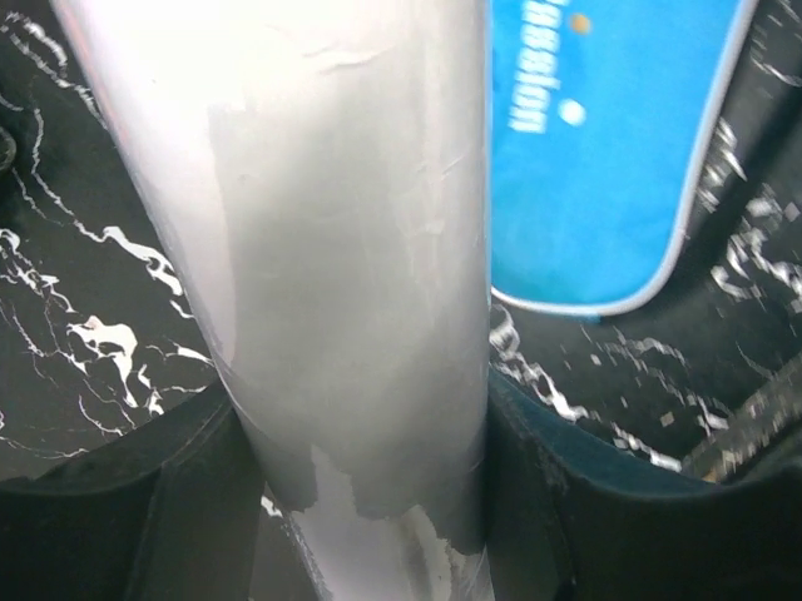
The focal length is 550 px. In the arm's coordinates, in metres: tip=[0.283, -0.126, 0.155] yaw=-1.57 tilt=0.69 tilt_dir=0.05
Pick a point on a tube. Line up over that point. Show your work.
Tube: at (295, 109)
Spot straight below the gripper: (371, 370)
Error right in the picture ≈ -0.004 m
Error up in the picture ≈ 0.056 m
Picture right, in the arm's axes = (cos(yaw), sin(yaw)) = (cos(-1.57), sin(-1.57)) = (0.001, -1.000)
Picture up, in the arm's axes = (-sin(yaw), cos(yaw)) = (1.000, 0.001)
Move = error right × picture right + error up × picture up = -0.004 × (0.001, -1.000) + 0.056 × (1.000, 0.001) = (0.056, 0.004) m
Goal = tip + move = (0.283, -0.126) + (0.056, 0.004) = (0.339, -0.122) m
Distance to move = √(0.056² + 0.004²) = 0.056 m
Already lined up (within 0.02 m)? 0.056 ≥ 0.02, so no
